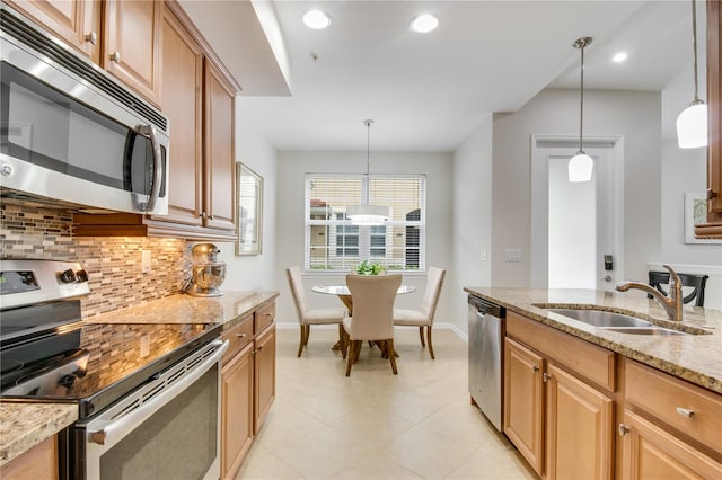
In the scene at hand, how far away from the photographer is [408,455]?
6.47 ft

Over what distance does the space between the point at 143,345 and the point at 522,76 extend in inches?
123

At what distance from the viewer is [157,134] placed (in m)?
1.35

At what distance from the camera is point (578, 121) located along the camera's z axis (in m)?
3.49

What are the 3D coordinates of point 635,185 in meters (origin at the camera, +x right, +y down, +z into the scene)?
(2.81, -0.56, 3.45)

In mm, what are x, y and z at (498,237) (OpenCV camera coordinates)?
(1444, -30, 3553)

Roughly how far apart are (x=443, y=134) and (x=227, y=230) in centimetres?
303

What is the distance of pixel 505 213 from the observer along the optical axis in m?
3.54

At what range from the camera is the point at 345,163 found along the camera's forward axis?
5031 millimetres

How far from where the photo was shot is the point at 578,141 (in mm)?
3545

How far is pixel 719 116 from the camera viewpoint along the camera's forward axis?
1136mm

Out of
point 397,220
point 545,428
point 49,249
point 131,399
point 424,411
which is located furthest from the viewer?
point 397,220

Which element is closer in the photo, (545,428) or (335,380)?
(545,428)

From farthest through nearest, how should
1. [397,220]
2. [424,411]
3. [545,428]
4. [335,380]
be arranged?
[397,220]
[335,380]
[424,411]
[545,428]

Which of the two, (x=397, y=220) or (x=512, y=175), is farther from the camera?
(x=397, y=220)

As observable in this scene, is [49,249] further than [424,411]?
No

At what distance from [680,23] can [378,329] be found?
325 cm

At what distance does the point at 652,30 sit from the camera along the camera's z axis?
97.0 inches

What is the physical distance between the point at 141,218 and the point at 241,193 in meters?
2.15

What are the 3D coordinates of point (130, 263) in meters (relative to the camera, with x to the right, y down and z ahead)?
(-1.18, 0.12, 1.72)

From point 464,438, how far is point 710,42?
2247 mm

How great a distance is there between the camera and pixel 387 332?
3.17 meters

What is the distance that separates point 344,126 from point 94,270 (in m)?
3.07
